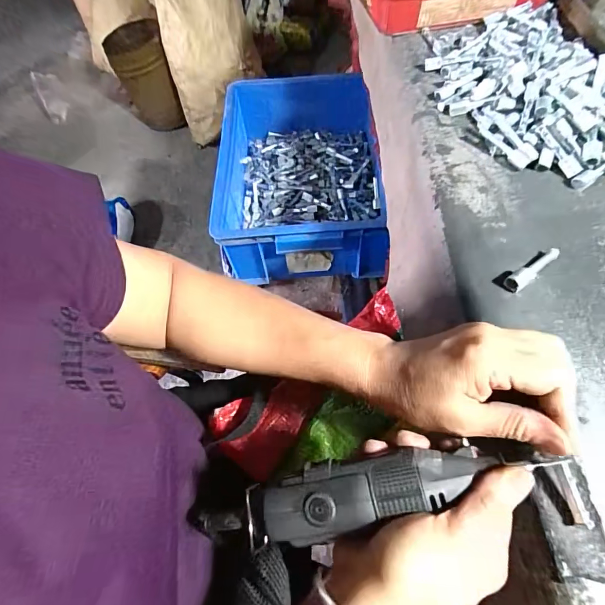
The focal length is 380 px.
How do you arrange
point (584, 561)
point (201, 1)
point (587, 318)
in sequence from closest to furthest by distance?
point (584, 561) < point (587, 318) < point (201, 1)

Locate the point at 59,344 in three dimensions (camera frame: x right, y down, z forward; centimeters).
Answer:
(-13.5, 2.3, 21.4)

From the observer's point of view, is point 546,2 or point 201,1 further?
point 201,1

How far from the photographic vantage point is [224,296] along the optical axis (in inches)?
13.07

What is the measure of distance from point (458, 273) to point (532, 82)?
249mm

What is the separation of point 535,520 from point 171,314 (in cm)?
30.0

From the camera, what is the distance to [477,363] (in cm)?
22.8

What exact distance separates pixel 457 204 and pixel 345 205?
0.359m

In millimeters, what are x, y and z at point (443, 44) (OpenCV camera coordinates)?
(186, -339, 506)

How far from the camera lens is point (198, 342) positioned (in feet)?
1.081

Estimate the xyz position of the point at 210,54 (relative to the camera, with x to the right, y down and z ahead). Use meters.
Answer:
(-0.343, -0.927, 1.440)

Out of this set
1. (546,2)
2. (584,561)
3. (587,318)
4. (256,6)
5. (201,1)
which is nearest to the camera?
(584,561)

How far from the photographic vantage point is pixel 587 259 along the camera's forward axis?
1.090ft

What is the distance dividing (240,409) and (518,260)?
1.004ft

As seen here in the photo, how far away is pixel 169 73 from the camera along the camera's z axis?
154.6 cm

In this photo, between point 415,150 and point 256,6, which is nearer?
point 415,150

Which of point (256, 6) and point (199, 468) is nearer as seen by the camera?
point (199, 468)

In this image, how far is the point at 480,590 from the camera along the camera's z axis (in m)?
0.209

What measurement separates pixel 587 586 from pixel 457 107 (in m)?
0.441

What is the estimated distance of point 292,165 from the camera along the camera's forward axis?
29.87 inches

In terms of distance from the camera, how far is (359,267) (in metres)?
0.672

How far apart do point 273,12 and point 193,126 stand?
2.662 ft

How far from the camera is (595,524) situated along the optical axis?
223mm
